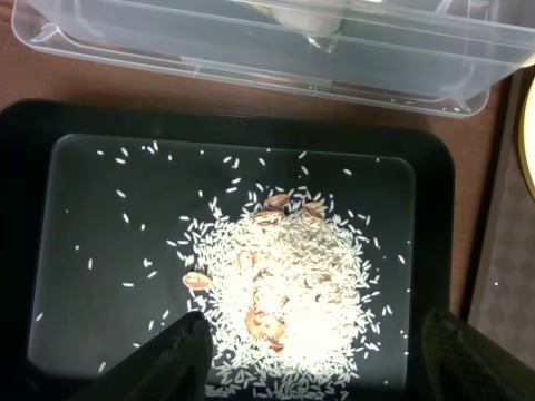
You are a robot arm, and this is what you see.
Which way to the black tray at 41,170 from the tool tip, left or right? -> Left.
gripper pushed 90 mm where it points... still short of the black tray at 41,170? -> Yes.
